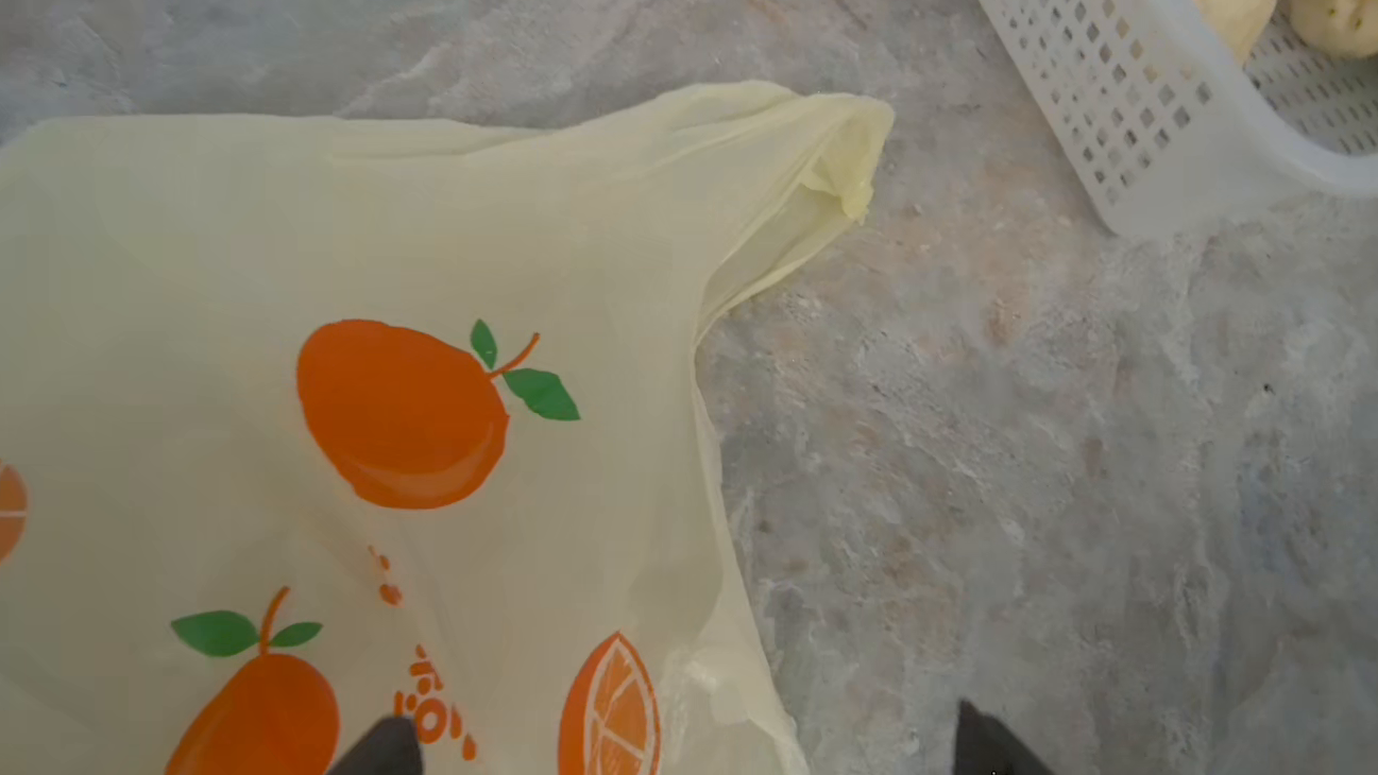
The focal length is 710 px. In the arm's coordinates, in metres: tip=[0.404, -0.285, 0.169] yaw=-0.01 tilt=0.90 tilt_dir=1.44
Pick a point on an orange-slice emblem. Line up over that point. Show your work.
Orange-slice emblem: pixel (611, 737)
Where the gripper would land: (630, 710)
Offset right in the image ≈ -0.005 m
Offset up in the image ≈ -0.006 m
Image right, in the arm's axes = (cos(yaw), sin(yaw)) = (cos(-0.01), sin(-0.01)) = (1.000, -0.010)
Image up, in the arm's axes = (-sin(yaw), cos(yaw)) = (0.010, 1.000)
Move = offset right · image right + offset up · image up = -0.005 · (1.000, -0.010) + (-0.006) · (0.010, 1.000) = (-0.005, -0.006) m
New position = tip + move = (0.404, -0.285) + (-0.005, -0.006) = (0.399, -0.291) m
Length of the move = √((-0.005)² + (-0.006)²) = 0.008 m
Lined up already (within 0.02 m)? 0.008 < 0.02, so yes
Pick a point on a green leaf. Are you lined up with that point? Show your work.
Green leaf: pixel (221, 635)
Where the gripper would land: (630, 710)
Offset right in the image ≈ -0.119 m
Offset up in the image ≈ 0.020 m
Image right, in the arm's axes = (cos(yaw), sin(yaw)) = (cos(-0.01), sin(-0.01)) = (1.000, -0.010)
Image up, in the arm's axes = (-sin(yaw), cos(yaw)) = (0.010, 1.000)
Move = offset right · image right + offset up · image up = -0.119 · (1.000, -0.010) + 0.020 · (0.010, 1.000) = (-0.119, 0.021) m
New position = tip + move = (0.404, -0.285) + (-0.119, 0.021) = (0.285, -0.264) m
Length of the move = √((-0.119)² + 0.021²) = 0.121 m
Lined up (within 0.02 m)? 0.121 ≥ 0.02, so no
